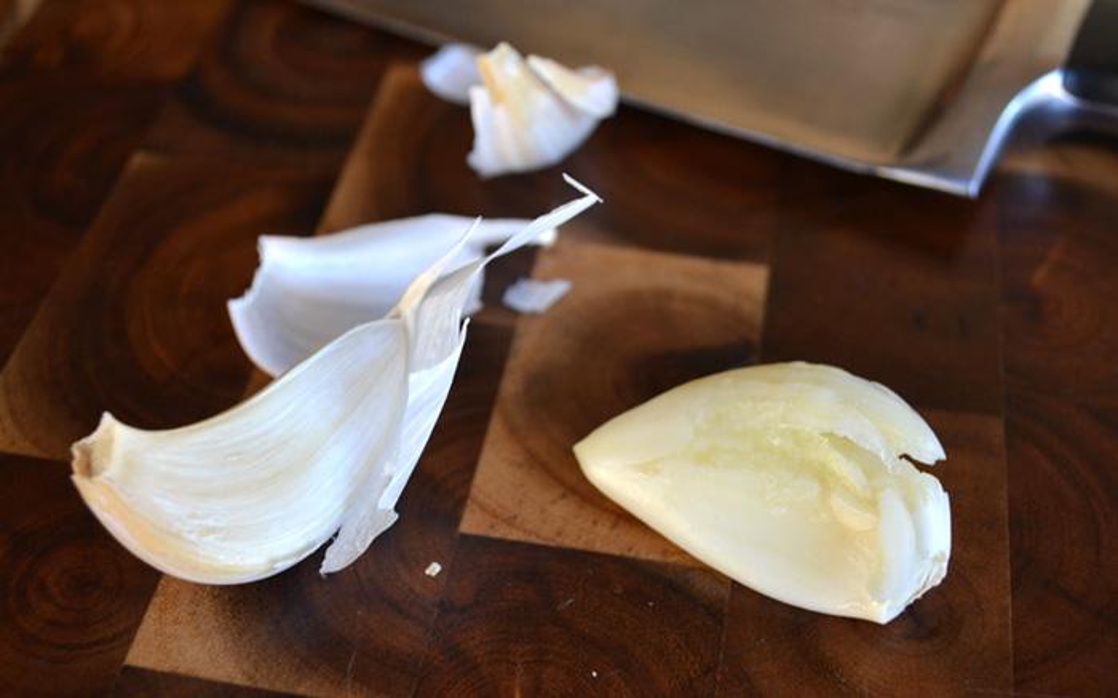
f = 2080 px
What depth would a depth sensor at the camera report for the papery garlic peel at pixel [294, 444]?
approximately 157 millimetres
